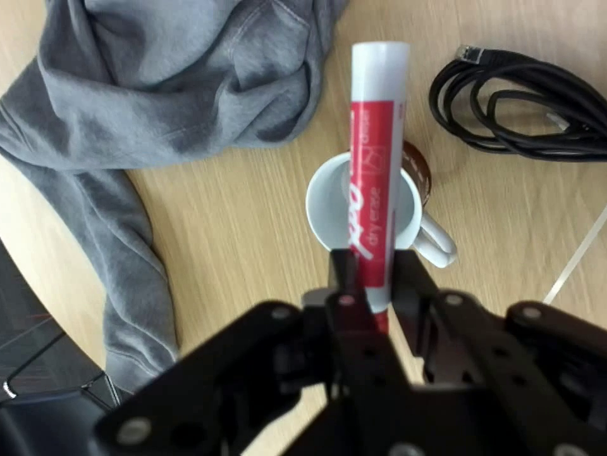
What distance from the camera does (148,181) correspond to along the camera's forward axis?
0.536 meters

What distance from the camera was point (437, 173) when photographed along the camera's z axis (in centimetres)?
43.0

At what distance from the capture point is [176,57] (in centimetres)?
38.3

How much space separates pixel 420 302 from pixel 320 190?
0.862 ft

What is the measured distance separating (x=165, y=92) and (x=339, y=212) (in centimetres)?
19.5

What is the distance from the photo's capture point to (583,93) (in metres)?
0.342

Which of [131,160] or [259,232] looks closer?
[131,160]

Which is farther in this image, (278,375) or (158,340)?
(158,340)

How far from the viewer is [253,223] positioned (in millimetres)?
512

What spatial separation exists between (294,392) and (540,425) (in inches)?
2.53

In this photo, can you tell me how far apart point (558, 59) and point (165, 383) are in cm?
39.5

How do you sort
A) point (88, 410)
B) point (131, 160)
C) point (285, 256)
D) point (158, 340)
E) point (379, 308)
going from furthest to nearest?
1. point (88, 410)
2. point (158, 340)
3. point (285, 256)
4. point (131, 160)
5. point (379, 308)

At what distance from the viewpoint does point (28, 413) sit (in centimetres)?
127.1

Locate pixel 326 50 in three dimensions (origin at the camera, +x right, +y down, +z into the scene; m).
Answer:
(0.019, -0.150, 0.395)

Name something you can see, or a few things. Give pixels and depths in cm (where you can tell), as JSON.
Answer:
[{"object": "sweater", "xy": [164, 102], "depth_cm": 41.8}, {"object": "cable", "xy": [606, 135]}]

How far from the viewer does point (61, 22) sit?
0.409m

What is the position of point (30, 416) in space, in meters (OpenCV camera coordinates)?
(-0.765, 0.527, 1.273)

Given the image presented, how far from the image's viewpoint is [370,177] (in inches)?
5.98
